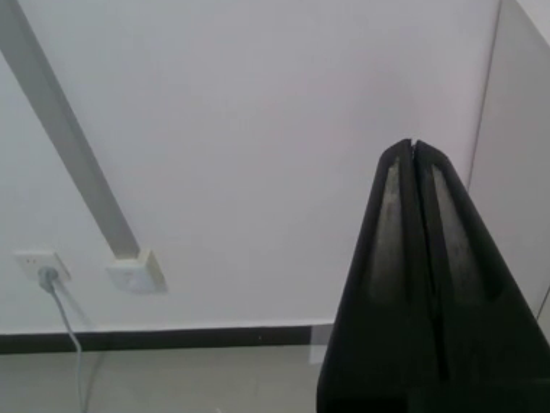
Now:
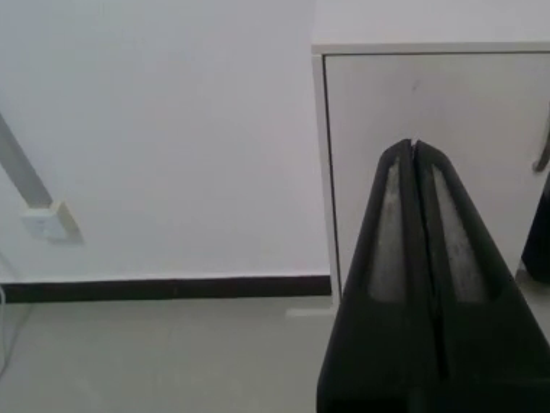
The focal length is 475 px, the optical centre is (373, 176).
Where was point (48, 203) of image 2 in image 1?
[135, 253]
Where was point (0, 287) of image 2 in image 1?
[74, 336]
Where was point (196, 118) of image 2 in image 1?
[318, 161]
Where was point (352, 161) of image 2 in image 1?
out of view
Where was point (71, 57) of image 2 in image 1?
[186, 98]
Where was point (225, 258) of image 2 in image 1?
[321, 302]
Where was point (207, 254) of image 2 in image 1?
[303, 298]
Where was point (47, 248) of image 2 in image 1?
[128, 297]
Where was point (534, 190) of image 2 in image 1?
out of view
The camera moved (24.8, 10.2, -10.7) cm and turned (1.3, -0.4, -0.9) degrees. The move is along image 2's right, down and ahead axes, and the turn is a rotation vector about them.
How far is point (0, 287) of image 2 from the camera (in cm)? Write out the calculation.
Match in image 1: (74, 336)
Lens distortion: small
Without the rotation = (74, 336) rotated by (-1.3, 0.4, 0.9) degrees = (74, 343)
Shift in x = 74 − 0 = 74 px
Pixels from centre = 74 − 373 = -299 px
Depth = (focal length × move right − pixels from centre × move ahead) / shift = (475 × 24.8 − (-299) × (-10.7)) / 74 = (11780 − 3199.3) / 74 = 8580.7 / 74 = 116.0 cm
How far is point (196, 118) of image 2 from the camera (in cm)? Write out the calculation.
Match in image 1: (318, 161)
Lens distortion: small
Without the rotation = (318, 161) rotated by (-1.3, 0.4, 0.9) degrees = (322, 171)
Shift in x = 322 − 196 = 126 px
Pixels from centre = 322 − 373 = -51 px
Depth = (focal length × move right − pixels from centre × move ahead) / shift = (475 × 24.8 − (-51) × (-10.7)) / 126 = (11780 − 545.7) / 126 = 11234.3 / 126 = 89.2 cm
